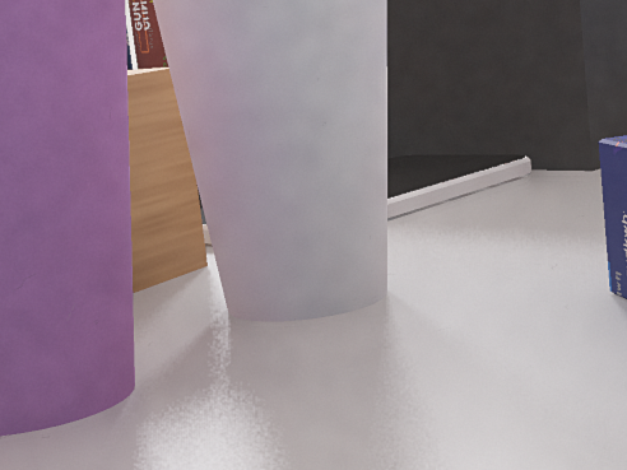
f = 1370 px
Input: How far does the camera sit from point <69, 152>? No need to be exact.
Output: 29 centimeters.
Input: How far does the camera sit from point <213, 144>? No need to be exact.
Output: 36 centimeters.
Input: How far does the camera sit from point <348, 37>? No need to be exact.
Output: 36 centimeters.
